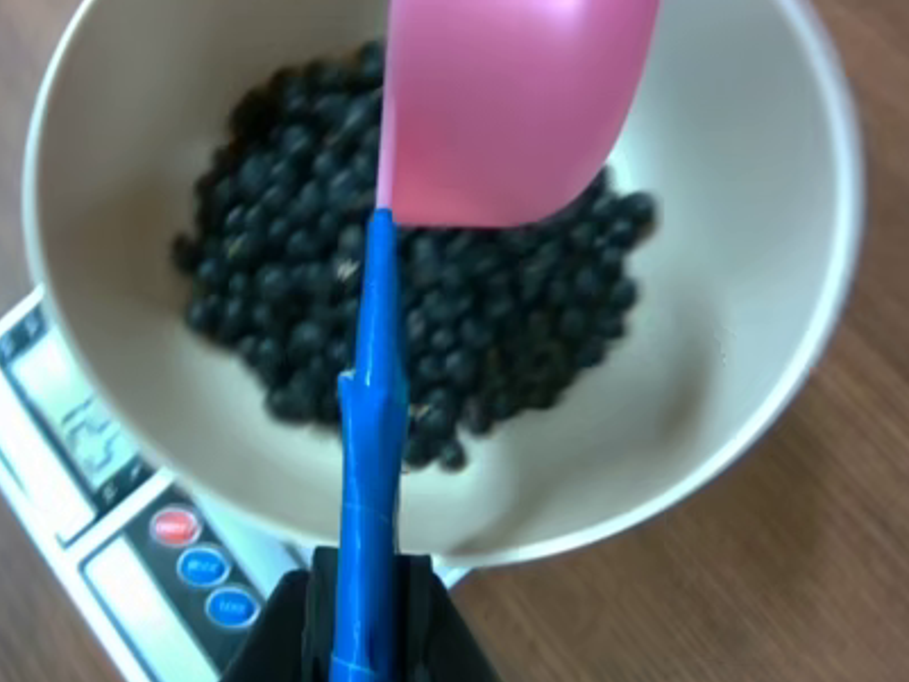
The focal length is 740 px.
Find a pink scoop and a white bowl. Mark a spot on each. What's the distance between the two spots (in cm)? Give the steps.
Pink scoop: pixel (522, 7), depth: about 10.5 cm
White bowl: pixel (216, 7), depth: about 18.7 cm
Gap in the image plane: about 7.1 cm
Depth gap = 18.7 - 10.5 = 8.2 cm
Total distance = sqrt(gap in the image plane^2 + depth gap^2) = sqrt(7.1^2 + 8.2^2) = 10.8 cm
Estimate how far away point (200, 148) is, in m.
0.20
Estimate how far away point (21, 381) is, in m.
0.23
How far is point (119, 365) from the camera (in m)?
0.15
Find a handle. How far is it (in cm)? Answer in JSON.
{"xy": [370, 386], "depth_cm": 9.3}
